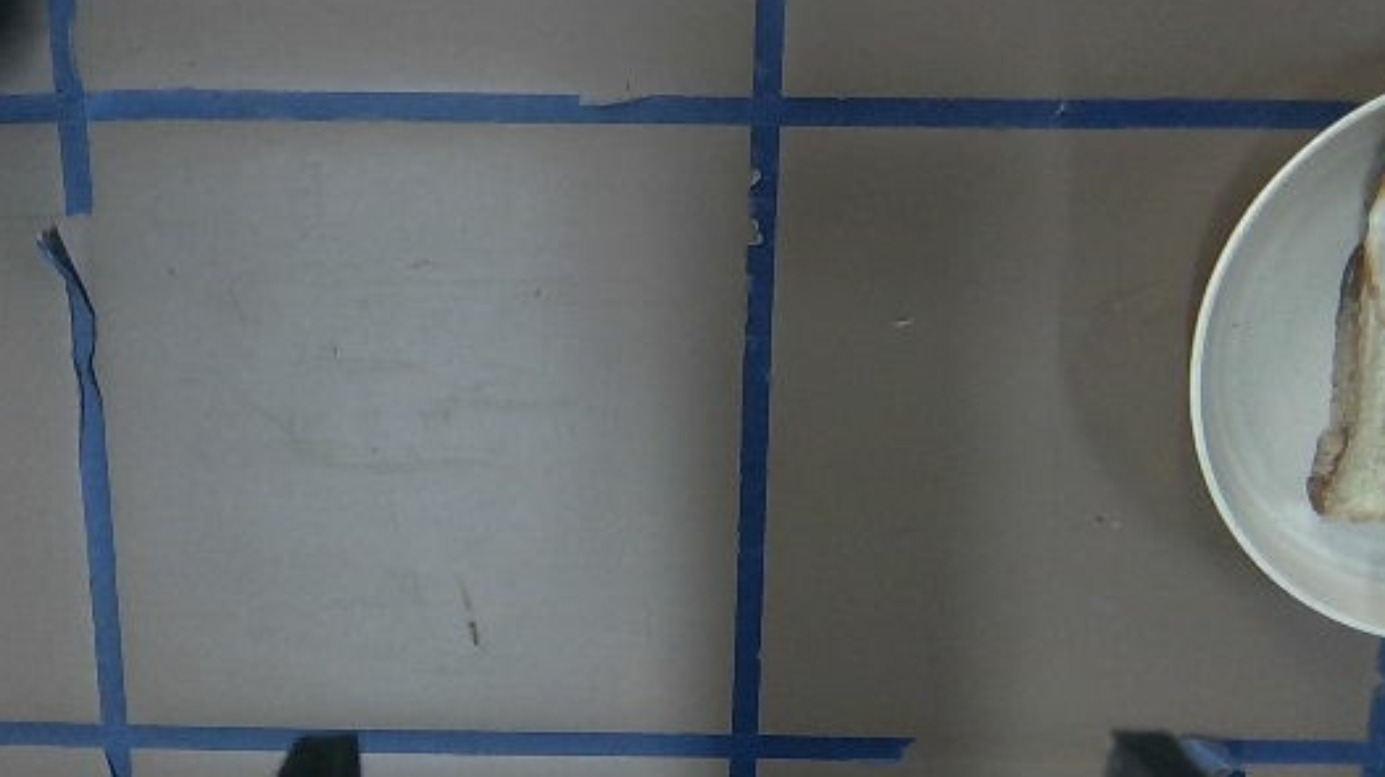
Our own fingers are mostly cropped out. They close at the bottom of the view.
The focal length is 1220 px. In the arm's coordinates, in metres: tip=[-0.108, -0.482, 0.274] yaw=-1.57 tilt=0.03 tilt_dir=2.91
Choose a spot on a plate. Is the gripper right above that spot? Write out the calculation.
Plate: pixel (1262, 359)
Spot straight below the gripper: (674, 373)
Error right in the picture ≈ 0.207 m
Error up in the picture ≈ 0.001 m
Picture right, in the arm's axes = (cos(yaw), sin(yaw)) = (cos(-1.57), sin(-1.57)) = (0.001, -1.000)
Picture up, in the arm's axes = (-sin(yaw), cos(yaw)) = (1.000, 0.001)
Move = error right × picture right + error up × picture up = 0.207 × (0.001, -1.000) + 0.001 × (1.000, 0.001) = (0.001, -0.207) m
New position = tip + move = (-0.108, -0.482) + (0.001, -0.207) = (-0.107, -0.689) m
Length of the move = √(0.001² + (-0.207)²) = 0.207 m
Lined up (within 0.02 m)? 0.207 ≥ 0.02, so no
